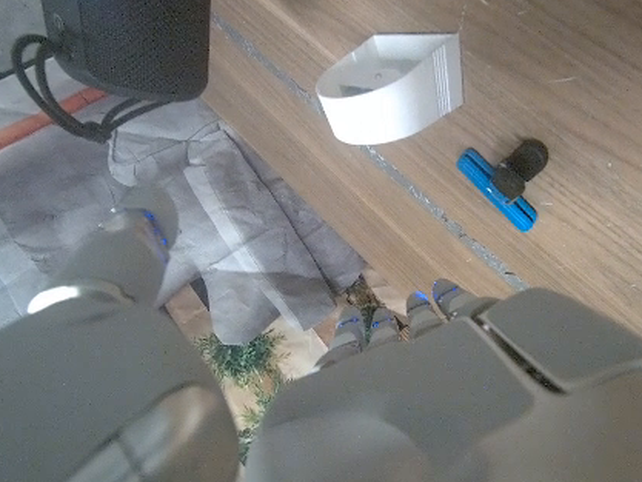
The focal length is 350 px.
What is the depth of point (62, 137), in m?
0.656
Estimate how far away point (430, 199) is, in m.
0.363
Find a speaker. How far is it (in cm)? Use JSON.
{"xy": [128, 20], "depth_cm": 17.0}
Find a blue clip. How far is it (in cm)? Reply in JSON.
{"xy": [518, 210], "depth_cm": 26.9}
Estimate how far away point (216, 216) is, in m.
0.631
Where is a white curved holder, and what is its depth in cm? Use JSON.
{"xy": [391, 87], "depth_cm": 20.5}
